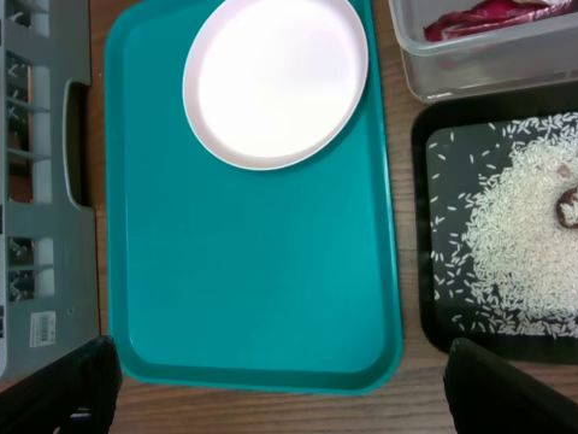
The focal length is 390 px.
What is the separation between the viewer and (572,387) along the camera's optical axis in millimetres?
287

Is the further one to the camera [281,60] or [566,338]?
[281,60]

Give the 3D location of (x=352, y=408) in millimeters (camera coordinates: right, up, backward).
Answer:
(55, -165, -338)

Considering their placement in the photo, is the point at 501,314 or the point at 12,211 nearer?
the point at 501,314

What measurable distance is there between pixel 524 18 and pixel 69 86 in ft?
1.489

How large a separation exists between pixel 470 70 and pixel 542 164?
0.095 metres

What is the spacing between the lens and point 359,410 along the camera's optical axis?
0.336m

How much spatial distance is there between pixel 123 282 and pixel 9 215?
128 mm

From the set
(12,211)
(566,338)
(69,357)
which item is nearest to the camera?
(69,357)

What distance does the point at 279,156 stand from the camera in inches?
14.45

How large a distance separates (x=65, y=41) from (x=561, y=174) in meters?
0.521

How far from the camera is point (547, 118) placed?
0.990 ft

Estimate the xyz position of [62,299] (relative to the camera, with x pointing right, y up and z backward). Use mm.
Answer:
(-236, -86, -399)

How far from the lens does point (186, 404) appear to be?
394 millimetres

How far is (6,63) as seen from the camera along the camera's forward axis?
381mm

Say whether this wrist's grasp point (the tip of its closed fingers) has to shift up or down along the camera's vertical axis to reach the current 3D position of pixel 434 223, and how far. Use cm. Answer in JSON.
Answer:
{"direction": "up", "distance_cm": 2.9}

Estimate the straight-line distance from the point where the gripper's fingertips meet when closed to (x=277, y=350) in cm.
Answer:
28.3

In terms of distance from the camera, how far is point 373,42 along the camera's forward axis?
0.343m

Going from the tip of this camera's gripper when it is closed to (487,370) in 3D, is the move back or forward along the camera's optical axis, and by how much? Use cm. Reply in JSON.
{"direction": "back", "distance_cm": 1.7}

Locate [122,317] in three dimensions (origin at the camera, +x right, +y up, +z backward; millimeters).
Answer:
(-181, -109, -420)

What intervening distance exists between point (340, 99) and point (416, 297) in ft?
0.603

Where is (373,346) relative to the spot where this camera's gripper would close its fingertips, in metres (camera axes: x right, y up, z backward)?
(0.074, -0.076, -0.239)

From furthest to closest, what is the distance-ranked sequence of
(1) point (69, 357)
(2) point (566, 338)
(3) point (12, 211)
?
(3) point (12, 211), (2) point (566, 338), (1) point (69, 357)

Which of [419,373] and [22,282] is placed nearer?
[419,373]

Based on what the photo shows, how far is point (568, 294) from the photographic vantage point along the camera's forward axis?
0.288m

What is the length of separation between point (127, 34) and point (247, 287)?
1.072 feet

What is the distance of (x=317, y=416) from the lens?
0.348 metres
